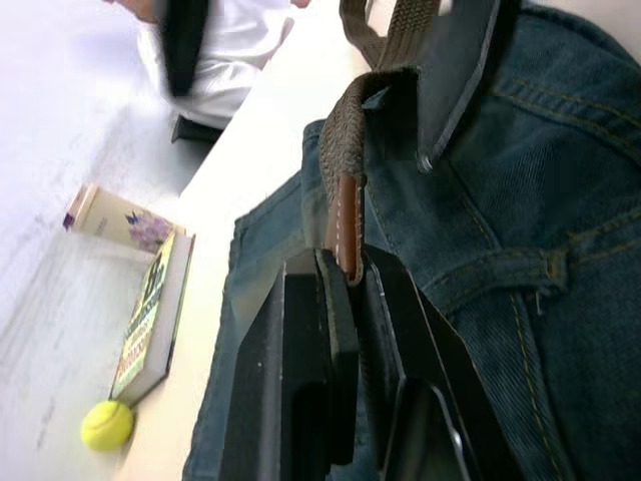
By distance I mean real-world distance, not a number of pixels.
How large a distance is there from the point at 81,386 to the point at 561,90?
2.145 ft

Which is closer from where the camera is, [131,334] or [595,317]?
[595,317]

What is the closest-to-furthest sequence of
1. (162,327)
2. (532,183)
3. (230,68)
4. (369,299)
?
(369,299)
(532,183)
(162,327)
(230,68)

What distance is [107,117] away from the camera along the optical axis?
0.859 m

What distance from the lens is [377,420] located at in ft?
0.211

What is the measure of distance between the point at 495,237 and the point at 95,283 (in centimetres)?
66.8

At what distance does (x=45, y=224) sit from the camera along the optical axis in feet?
2.143

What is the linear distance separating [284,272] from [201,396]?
0.383 m

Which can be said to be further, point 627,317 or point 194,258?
point 194,258

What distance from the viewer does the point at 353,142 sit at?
10.6 cm

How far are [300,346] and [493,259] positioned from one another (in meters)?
0.111

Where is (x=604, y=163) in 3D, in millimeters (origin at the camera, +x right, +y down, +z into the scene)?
(104, -28, 139)

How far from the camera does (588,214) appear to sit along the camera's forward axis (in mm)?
135

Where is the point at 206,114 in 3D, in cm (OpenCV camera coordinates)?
(-26.9, -30.4, 95.3)

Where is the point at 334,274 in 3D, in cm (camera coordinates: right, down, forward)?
(0.3, 0.6, 7.5)

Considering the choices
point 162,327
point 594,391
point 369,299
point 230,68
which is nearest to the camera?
point 369,299

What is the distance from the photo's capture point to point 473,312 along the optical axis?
145 millimetres

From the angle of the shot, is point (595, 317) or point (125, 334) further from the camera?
point (125, 334)

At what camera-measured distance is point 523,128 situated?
175 millimetres

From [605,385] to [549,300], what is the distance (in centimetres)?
2.9

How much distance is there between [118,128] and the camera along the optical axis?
86.1 centimetres

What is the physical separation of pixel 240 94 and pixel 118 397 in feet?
2.276

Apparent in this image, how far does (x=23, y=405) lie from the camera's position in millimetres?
510
